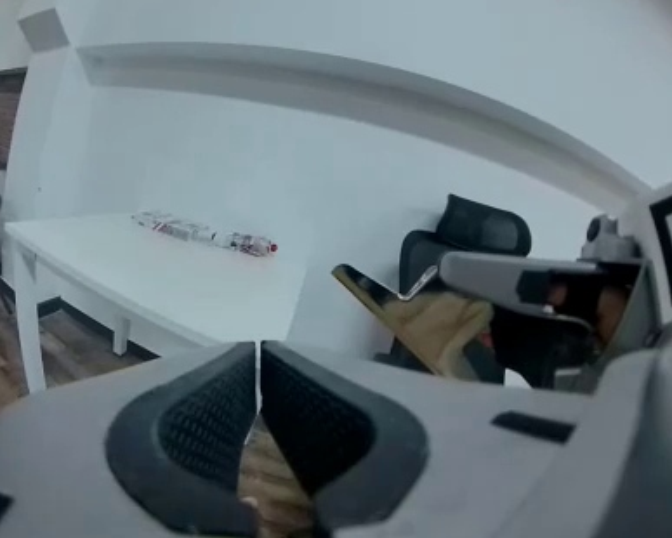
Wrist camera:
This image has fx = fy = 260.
What's the camera's distance to the point at (280, 132) in centimeters?
86.6 centimetres
Do you think the point at (108, 115) or the point at (461, 297) is closer to the camera?
The point at (461, 297)
Please tell me the depth of the point at (353, 30) as seen from the camera. [centimeters]
65.0 centimetres
Estimate the distance from the camera to the point at (303, 401). [centimeters]
9.0 centimetres
